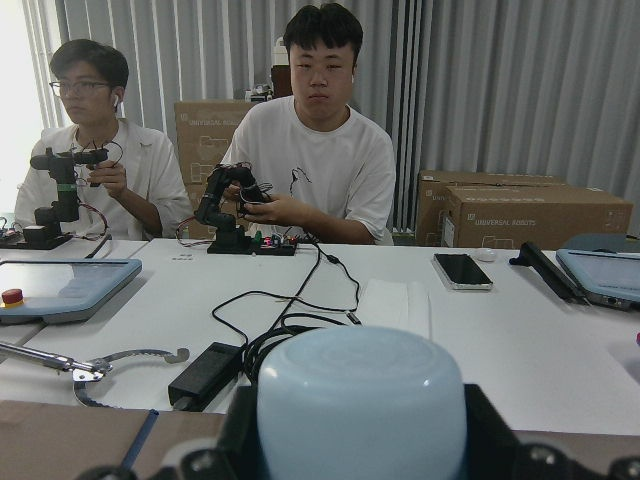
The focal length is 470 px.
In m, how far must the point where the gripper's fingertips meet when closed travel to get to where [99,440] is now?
0.355

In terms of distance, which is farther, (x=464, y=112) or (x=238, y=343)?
(x=464, y=112)

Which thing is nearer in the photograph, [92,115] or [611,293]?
[611,293]

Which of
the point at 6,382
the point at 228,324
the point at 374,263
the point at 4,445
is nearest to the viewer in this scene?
the point at 4,445

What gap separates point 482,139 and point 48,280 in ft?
9.629

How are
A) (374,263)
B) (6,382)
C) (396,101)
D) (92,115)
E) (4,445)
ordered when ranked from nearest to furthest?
(4,445), (6,382), (374,263), (92,115), (396,101)

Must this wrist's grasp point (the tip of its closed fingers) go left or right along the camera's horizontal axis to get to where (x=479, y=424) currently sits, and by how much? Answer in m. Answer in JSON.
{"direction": "right", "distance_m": 0.032}

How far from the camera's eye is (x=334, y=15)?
43.26 inches

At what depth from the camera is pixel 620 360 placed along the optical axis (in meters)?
0.673

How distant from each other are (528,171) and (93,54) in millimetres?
2841

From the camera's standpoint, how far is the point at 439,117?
3148 millimetres

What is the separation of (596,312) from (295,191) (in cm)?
84.8

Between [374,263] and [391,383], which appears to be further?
[374,263]

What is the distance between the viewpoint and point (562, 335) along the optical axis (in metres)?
0.737

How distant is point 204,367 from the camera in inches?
23.57

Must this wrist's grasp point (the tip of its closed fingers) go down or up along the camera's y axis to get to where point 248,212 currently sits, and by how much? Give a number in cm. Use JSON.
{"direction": "up", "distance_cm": 12.8}

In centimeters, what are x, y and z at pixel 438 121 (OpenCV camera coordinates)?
(79.0, -80.5, 315.9)

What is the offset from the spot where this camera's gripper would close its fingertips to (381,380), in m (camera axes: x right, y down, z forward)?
(0.003, -0.023, -0.045)

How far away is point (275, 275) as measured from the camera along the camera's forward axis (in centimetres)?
94.4

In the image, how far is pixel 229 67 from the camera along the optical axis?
3.032 meters

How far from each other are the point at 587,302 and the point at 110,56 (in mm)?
1379

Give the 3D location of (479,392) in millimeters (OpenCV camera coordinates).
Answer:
(49, 48, 146)

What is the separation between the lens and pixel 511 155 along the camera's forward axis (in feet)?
10.541

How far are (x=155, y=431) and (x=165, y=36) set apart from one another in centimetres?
310.9

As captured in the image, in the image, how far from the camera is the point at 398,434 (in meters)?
0.109

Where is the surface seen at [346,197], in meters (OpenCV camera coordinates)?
(0.074, -0.130, 1.416)

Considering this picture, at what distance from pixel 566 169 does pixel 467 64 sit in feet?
3.323
